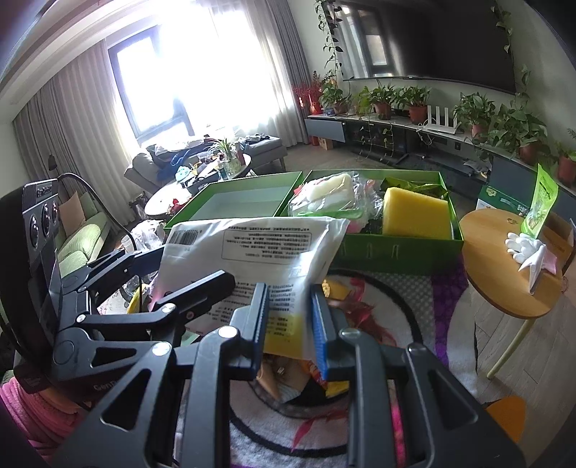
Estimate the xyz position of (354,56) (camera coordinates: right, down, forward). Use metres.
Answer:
(0.586, -1.605, 1.447)

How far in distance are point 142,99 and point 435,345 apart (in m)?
2.919

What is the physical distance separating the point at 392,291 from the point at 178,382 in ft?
0.885

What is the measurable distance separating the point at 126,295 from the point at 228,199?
0.574 metres

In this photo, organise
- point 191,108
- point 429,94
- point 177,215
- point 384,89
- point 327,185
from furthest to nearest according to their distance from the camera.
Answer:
point 191,108
point 384,89
point 429,94
point 177,215
point 327,185

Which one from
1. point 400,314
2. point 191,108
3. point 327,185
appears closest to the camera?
point 400,314

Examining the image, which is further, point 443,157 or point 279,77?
point 279,77

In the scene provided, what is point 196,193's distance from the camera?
3.438 feet

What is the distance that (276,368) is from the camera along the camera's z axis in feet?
0.704

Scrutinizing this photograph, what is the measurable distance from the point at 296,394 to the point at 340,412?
0.050 meters

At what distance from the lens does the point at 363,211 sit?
26.8 cm

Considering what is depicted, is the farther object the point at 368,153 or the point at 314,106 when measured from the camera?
the point at 314,106

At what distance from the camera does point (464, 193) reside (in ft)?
3.106

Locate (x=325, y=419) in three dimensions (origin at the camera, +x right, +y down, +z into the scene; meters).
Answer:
(0.036, 0.185, 0.161)

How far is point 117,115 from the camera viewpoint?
160.4 centimetres

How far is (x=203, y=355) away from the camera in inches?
2.42

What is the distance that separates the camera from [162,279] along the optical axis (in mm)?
148

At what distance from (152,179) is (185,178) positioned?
506mm

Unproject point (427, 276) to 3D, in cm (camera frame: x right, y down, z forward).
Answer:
(19.1, 5.8, 26.1)

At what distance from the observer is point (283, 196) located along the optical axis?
518mm

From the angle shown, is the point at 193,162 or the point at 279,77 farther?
the point at 279,77

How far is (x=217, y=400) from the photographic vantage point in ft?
0.146

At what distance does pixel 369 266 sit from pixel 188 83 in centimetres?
271.4
